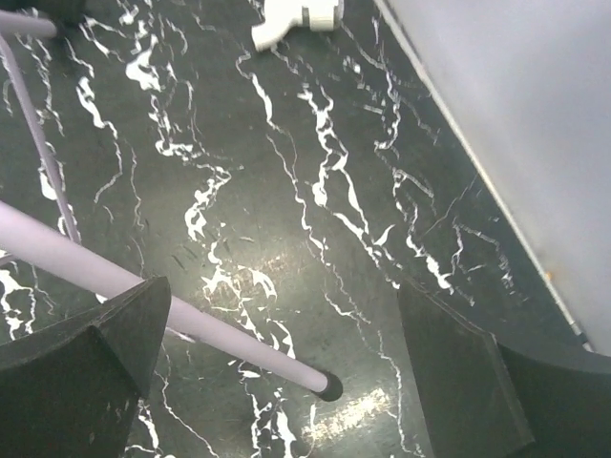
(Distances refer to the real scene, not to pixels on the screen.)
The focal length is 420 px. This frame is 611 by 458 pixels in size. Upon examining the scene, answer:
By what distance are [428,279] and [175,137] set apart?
24.6 cm

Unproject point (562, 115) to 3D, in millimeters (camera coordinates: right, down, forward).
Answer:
(192, -84, 315)

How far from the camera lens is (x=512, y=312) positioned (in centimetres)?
34.5

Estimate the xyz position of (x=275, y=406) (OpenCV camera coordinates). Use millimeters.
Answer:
(-23, 133, 307)

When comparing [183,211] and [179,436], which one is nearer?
[179,436]

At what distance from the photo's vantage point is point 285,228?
34.4cm

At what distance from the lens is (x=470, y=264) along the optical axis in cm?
35.3

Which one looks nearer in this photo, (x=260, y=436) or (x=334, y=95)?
(x=260, y=436)

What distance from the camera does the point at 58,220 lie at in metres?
0.326

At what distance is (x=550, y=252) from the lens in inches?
14.21

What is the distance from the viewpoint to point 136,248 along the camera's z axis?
327 mm

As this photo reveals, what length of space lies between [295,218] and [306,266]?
0.041m

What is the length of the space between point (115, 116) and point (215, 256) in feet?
0.503

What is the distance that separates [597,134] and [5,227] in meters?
0.349

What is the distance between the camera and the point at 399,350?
0.328m

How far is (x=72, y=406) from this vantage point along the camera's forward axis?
0.080 meters

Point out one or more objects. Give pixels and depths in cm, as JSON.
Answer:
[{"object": "table", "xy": [313, 191], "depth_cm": 35.5}, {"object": "wall", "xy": [571, 143], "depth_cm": 31.7}]

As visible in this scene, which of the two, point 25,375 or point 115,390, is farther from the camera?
point 115,390
